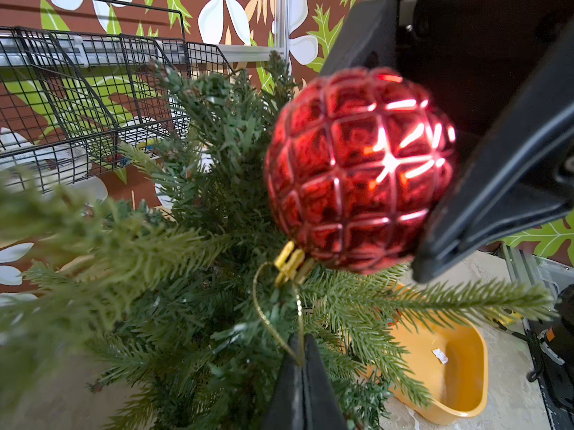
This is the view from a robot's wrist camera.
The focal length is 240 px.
The distance from the camera to the surface at (114, 189) comes out to 0.454 meters.
Of the two, the held ornament @ (360, 167) and the surface at (313, 373), the one nearest the camera is the held ornament @ (360, 167).
The depth of the surface at (82, 122) is 0.375 meters.
The straight-line distance between the held ornament @ (360, 167) and the surface at (215, 113) is 0.084 meters.
